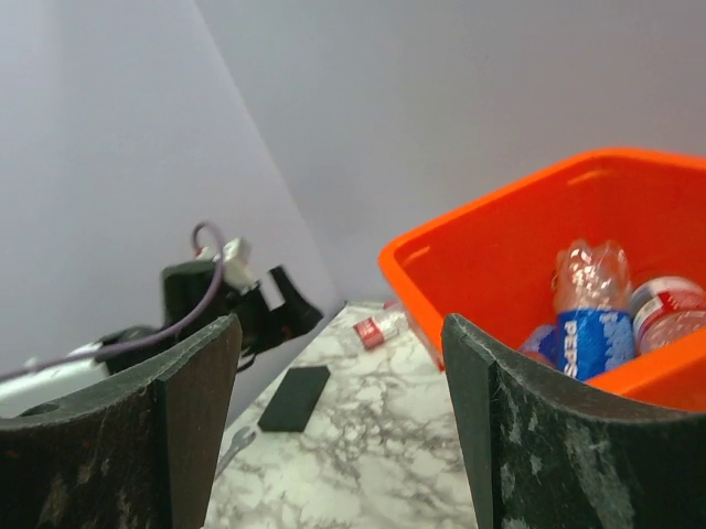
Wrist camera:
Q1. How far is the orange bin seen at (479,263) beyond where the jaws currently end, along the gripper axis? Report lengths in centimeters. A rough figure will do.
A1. approximately 24cm

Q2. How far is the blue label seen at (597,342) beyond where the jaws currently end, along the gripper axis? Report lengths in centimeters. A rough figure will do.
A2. approximately 10cm

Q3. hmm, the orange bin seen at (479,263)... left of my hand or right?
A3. right

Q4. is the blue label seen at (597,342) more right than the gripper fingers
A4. yes

